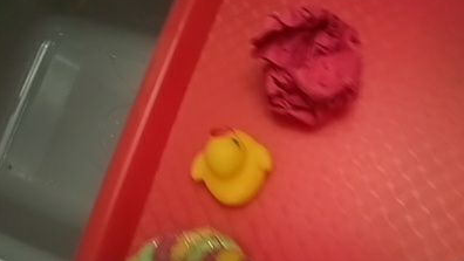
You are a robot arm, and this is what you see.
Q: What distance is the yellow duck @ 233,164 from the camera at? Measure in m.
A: Roughly 0.171 metres from the viewpoint.
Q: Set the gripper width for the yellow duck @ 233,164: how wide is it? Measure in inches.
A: About 1.2 inches, judging by the image.
